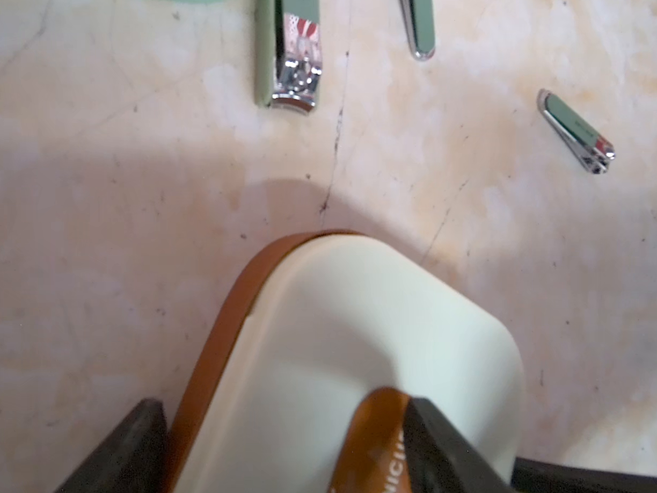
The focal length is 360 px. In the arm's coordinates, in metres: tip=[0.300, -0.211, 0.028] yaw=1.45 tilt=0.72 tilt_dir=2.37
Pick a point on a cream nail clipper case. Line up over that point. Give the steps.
Cream nail clipper case: pixel (349, 342)
Spot straight below the gripper: (281, 418)
Gap right in the image ≈ 0.013 m
Gap up in the image ≈ 0.019 m
Image right, in the arm's axes = (cos(yaw), sin(yaw)) = (cos(1.45), sin(1.45)) = (0.121, 0.993)
Image up, in the arm's axes = (-sin(yaw), cos(yaw)) = (-0.993, 0.121)
Move = gap right × image right + gap up × image up = 0.013 × (0.121, 0.993) + 0.019 × (-0.993, 0.121) = (-0.017, 0.015) m
Target = tip + move = (0.300, -0.211) + (-0.017, 0.015) = (0.283, -0.196) m
Distance to move = √((-0.017)² + 0.015²) = 0.023 m
Lined up before the move (within 0.02 m)? 0.023 ≥ 0.02, so no
